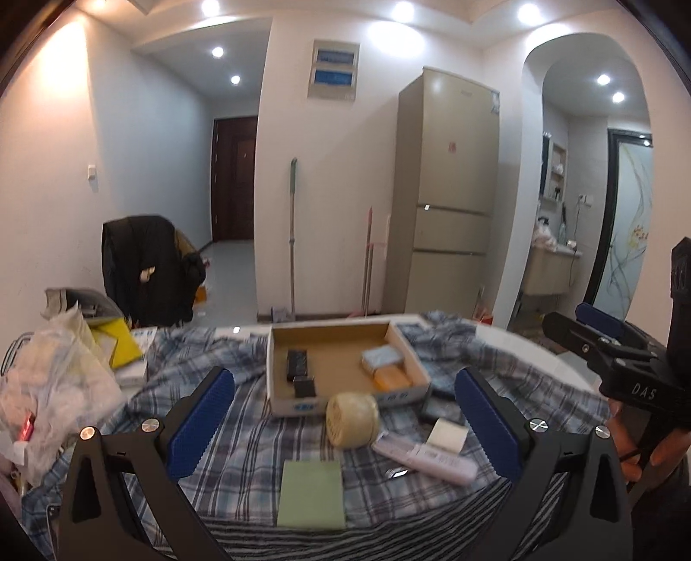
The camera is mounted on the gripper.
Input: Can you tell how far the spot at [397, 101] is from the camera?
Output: 4.9 feet
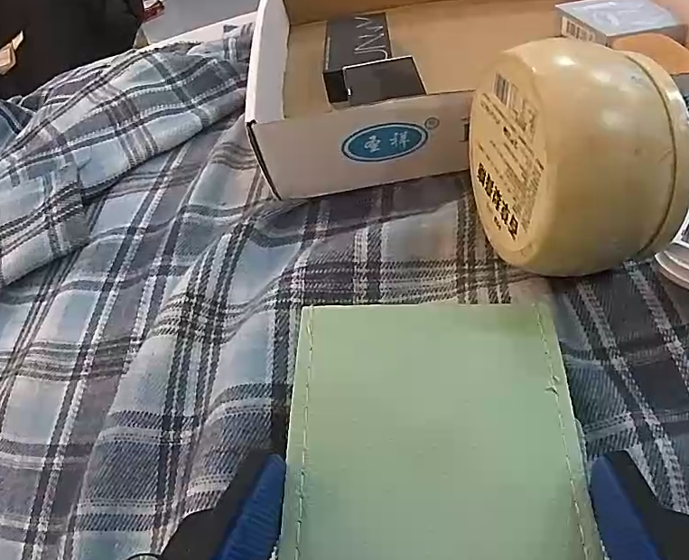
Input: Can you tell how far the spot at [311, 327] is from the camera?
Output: 0.5 feet
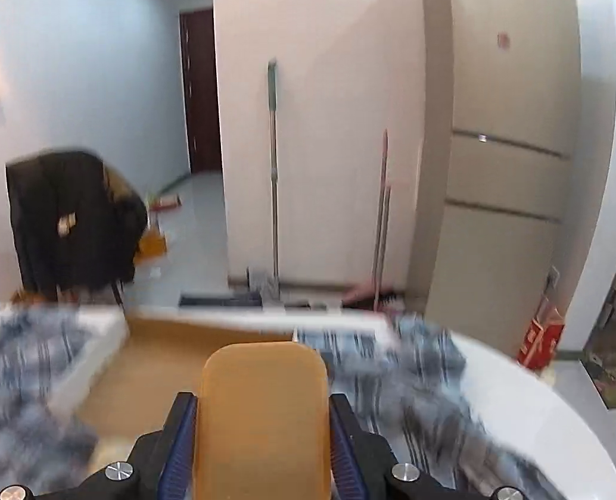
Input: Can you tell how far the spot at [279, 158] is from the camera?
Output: 5.6 feet
